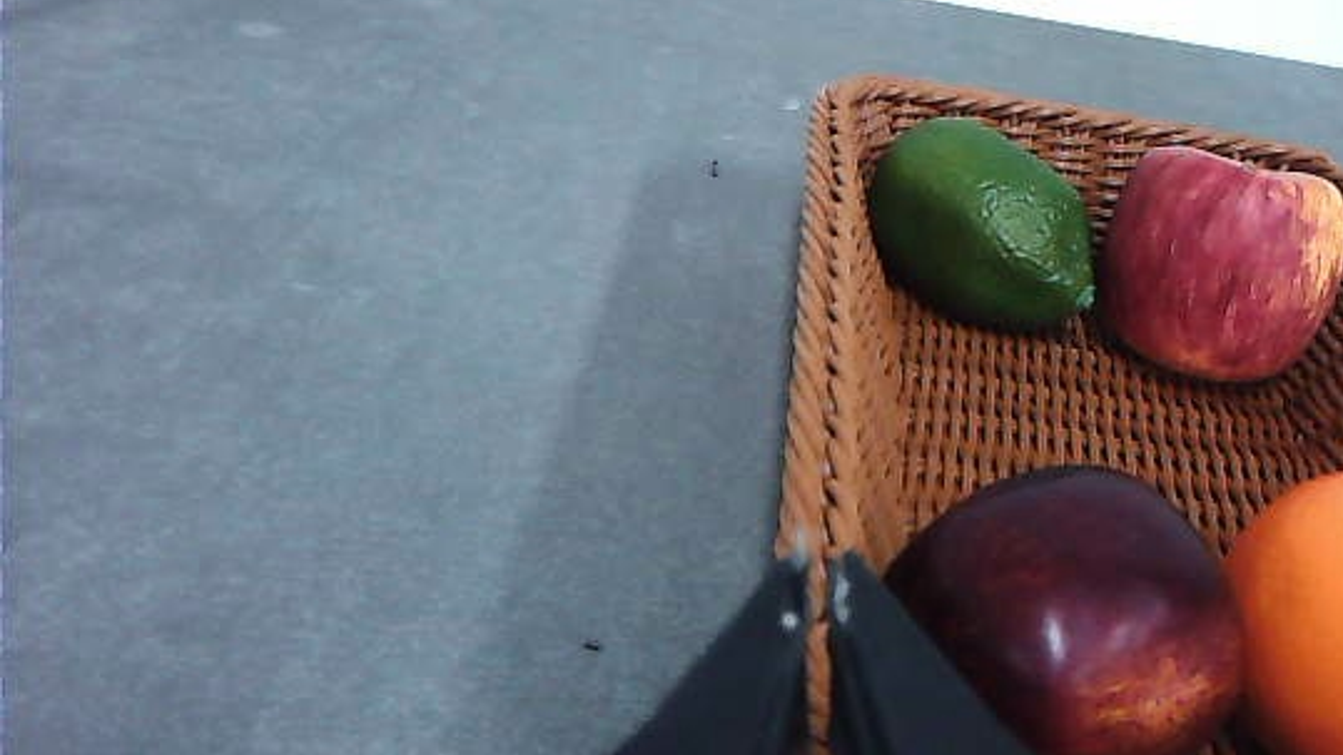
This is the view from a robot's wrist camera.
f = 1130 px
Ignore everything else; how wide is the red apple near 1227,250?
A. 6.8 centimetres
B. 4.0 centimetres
A. 6.8 centimetres
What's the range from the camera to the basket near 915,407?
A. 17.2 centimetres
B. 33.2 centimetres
B. 33.2 centimetres
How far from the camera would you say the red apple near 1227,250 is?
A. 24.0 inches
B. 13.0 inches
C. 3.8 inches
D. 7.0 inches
B. 13.0 inches
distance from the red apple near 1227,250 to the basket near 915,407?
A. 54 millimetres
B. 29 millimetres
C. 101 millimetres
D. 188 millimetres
C. 101 millimetres
